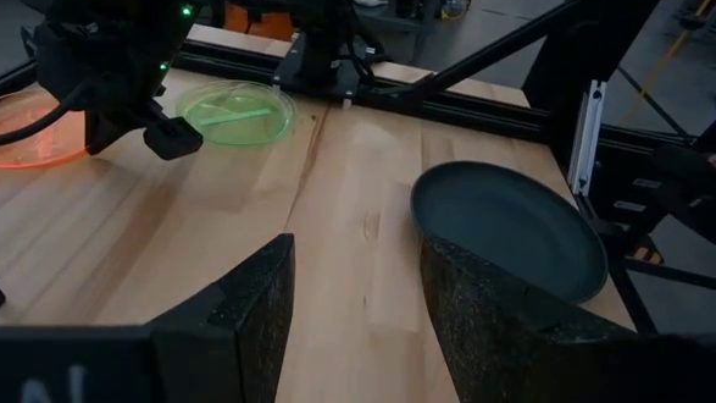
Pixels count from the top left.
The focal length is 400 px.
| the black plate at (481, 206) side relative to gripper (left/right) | right |
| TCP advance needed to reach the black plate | 32 centimeters |
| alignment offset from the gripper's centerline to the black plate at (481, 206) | 16 centimeters to the right; 12 centimeters down |
